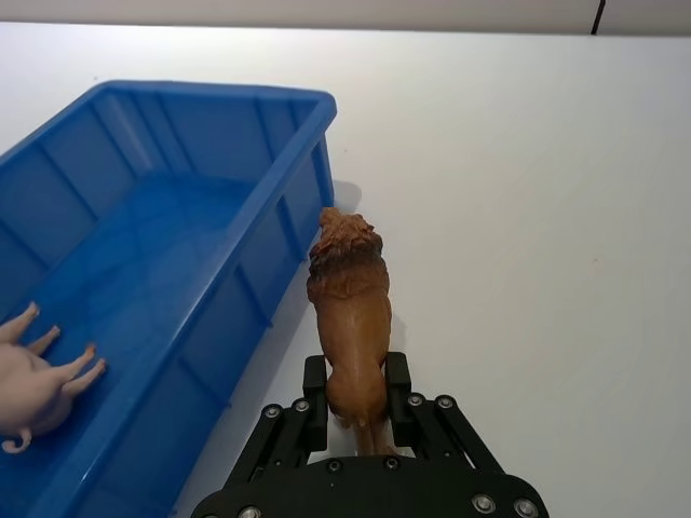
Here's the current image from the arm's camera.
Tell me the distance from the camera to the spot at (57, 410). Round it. The camera is 19 cm from the spot at (57, 410).
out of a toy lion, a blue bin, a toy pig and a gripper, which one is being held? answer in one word lion
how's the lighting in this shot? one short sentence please the scene is brightly lit, with soft shadows on the white surface.
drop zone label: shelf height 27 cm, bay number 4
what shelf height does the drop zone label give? 27 cm
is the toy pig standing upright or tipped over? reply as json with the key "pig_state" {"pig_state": "tipped over"}
